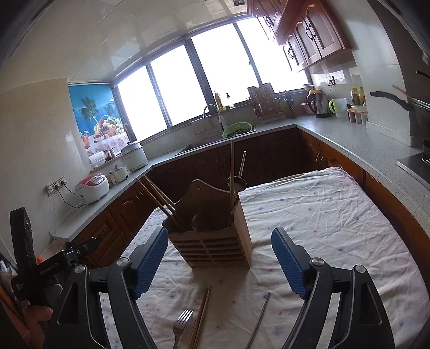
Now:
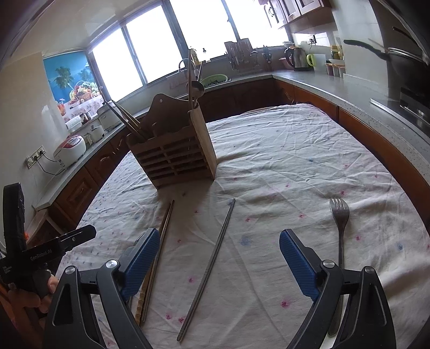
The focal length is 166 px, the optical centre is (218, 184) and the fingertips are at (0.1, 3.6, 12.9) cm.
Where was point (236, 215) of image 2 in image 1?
[270, 308]
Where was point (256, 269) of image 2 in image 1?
out of view
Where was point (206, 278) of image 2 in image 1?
out of view
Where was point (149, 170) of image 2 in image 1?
[185, 254]
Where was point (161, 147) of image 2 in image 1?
[200, 240]
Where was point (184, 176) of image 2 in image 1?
[220, 263]
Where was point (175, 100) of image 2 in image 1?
[214, 190]
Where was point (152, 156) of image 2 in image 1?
[190, 245]
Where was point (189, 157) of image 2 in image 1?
[227, 251]
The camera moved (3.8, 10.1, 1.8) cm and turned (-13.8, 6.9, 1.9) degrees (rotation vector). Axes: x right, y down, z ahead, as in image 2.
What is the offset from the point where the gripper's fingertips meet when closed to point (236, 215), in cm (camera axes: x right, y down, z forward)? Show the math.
Match in image 1: (270, 308)
Lens distortion: too large to triangulate
Depth by eye ~ 23.9 cm
Right of the camera = (x - centre x) * depth / focal length = (236 - 218) * 23.9 / 166 = 2.6 cm
Down from the camera = (y - centre y) * depth / focal length = (215 - 184) * 23.9 / 166 = 4.5 cm
Offset = (right, down, depth) - fingertips = (2.6, 4.5, 23.9) - (0.1, 3.6, 12.9) = (2.5, 0.9, 11.0) cm
Is that point where the fingertips would close? no
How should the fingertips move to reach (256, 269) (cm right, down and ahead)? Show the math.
Match in image 1: out of view, so can't triangulate
Depth by eye ~ 16.9 cm
Right of the camera ~ 4.3 cm
Down from the camera ~ 9.8 cm
Offset = (right, down, depth) - fingertips = (4.3, 9.8, 16.9) - (0.1, 3.6, 12.9) = (4.2, 6.2, 4.0) cm
Is that point where the fingertips would close? no
